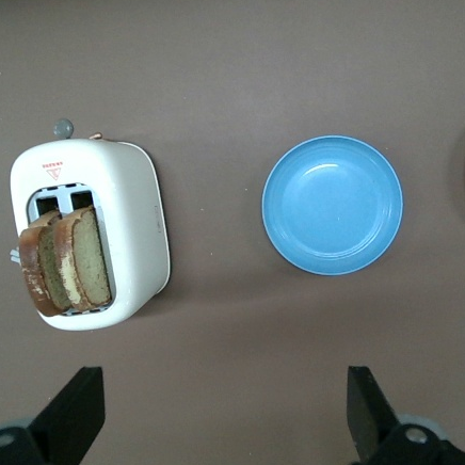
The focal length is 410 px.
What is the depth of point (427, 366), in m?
0.63
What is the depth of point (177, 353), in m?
0.65
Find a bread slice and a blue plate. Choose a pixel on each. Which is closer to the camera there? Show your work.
Bread slice: at (82, 270), depth ≈ 42.3 cm
Blue plate: at (333, 201), depth ≈ 60.3 cm
Depths: 42.3 < 60.3
Closer to the camera: bread slice
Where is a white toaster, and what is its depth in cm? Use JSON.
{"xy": [65, 176], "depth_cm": 46.0}
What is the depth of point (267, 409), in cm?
65.3
